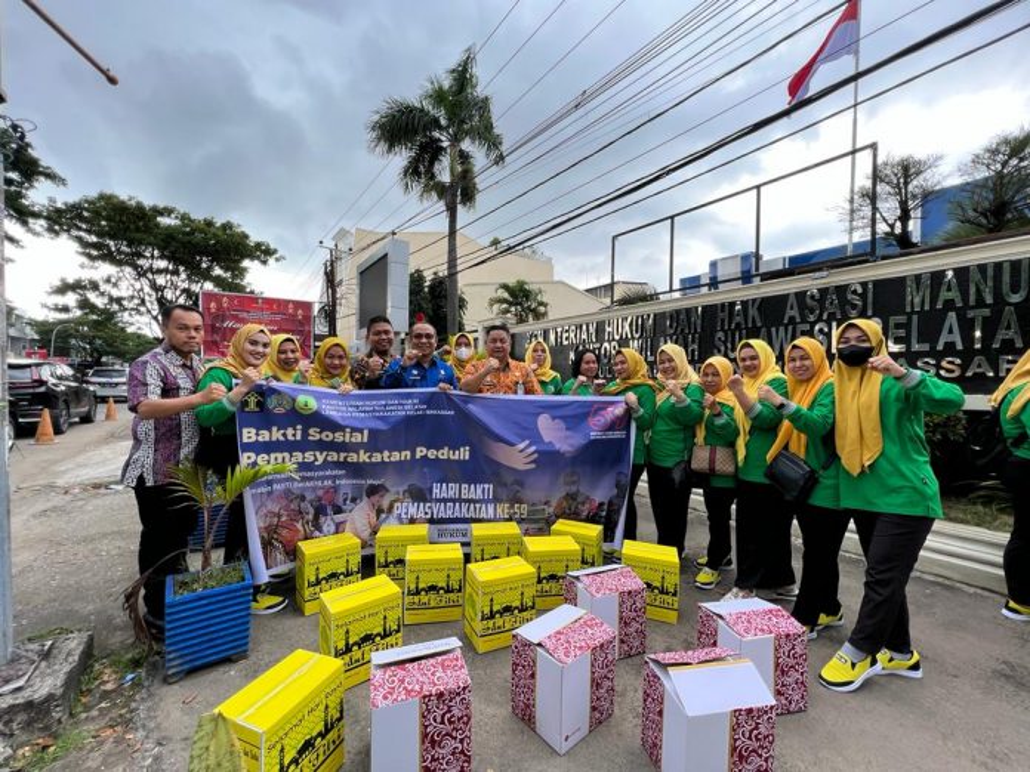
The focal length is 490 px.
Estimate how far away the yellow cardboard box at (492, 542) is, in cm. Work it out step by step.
Opposite edges: (469, 542), (522, 542)
Real span ≈ 33.7 cm
Span in pixels = 522 − 469 = 53 px
Depth = focal length × real span / span in pixels = 490 × 33.7 / 53 = 311.6 cm
